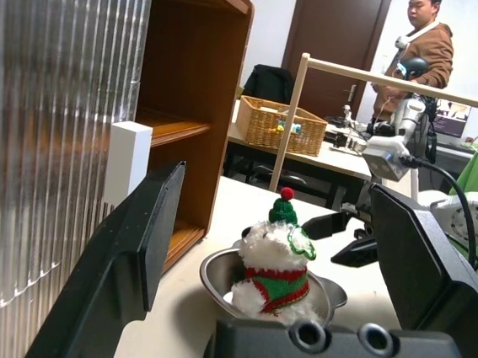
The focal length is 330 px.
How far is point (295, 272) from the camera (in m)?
0.336
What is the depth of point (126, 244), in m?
0.069
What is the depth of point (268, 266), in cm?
33.4
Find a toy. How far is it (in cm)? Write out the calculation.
Pixel: (276, 250)
Endpoints: (242, 258), (315, 255)
Apparent size = √((315 - 242)² + (258 - 255)²) = 73 px
Real size ≈ 7.5 cm
Depth = focal length × real size / apparent size = 330 × 7.5 / 73 = 33.9 cm
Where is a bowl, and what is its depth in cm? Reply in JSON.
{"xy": [222, 269], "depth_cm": 38.7}
